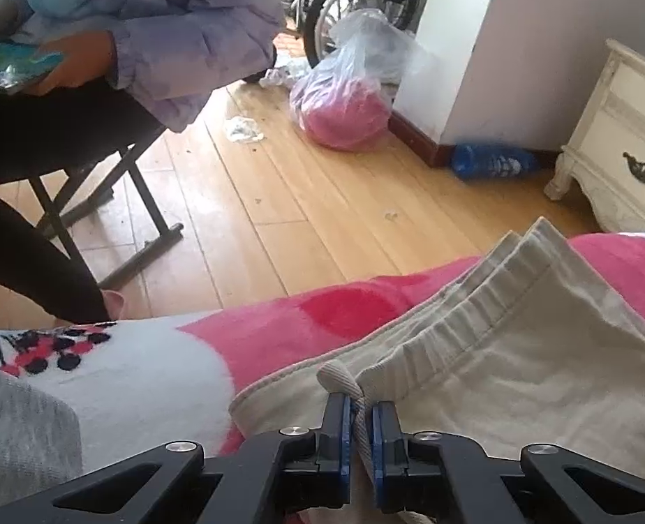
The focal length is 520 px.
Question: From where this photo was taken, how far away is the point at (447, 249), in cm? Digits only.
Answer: 118.8

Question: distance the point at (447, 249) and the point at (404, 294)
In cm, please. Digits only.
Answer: 94.7

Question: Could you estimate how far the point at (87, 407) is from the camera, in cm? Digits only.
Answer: 18.0

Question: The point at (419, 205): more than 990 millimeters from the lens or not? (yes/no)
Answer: yes

